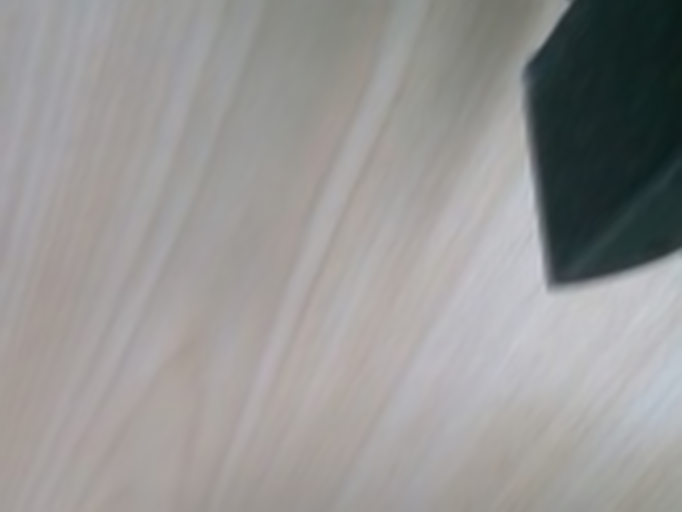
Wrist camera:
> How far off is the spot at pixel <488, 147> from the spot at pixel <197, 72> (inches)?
1.9
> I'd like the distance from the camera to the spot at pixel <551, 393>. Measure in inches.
6.2
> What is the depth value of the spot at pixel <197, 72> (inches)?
5.8
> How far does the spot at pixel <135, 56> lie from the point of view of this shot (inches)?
5.9
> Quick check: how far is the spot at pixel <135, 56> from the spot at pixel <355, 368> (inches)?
2.6
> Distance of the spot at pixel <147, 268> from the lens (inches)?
6.4
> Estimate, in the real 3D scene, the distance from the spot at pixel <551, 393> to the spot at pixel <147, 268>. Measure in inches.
2.9
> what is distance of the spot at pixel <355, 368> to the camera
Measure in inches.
6.4
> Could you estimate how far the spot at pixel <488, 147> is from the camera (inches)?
5.7
